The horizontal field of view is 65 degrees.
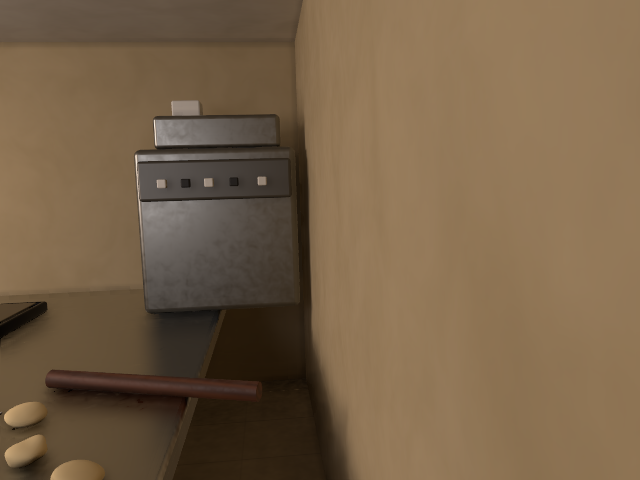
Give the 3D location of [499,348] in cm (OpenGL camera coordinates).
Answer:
(19.4, -11.7, -54.0)

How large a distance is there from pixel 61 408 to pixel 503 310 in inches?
67.49

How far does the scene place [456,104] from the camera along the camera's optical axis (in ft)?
2.075

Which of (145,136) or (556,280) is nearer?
(556,280)

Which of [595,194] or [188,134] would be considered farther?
[188,134]

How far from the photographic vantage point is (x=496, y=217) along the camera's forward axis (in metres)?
0.535

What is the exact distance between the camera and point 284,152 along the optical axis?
9.598ft

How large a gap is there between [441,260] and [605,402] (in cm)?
35.6

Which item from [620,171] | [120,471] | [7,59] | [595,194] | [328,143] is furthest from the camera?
[7,59]

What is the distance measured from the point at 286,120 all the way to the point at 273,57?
0.456m

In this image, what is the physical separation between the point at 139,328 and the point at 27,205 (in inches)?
62.75

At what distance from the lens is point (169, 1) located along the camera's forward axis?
2761 millimetres

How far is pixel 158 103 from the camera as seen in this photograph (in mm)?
3580

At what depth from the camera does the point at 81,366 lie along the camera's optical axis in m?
2.144

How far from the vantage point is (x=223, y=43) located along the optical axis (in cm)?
357.9

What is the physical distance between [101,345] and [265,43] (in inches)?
93.10

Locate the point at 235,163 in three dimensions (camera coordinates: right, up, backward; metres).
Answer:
(-0.483, 0.437, -2.854)

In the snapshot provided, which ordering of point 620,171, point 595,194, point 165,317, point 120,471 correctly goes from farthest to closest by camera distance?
point 165,317 → point 120,471 → point 595,194 → point 620,171

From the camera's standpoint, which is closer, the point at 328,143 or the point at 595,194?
the point at 595,194

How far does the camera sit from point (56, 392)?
187.9 cm

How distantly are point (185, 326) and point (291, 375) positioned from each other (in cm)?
144.4

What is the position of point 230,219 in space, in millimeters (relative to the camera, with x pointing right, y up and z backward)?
(-527, 121, -2937)

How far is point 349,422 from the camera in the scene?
66.18 inches
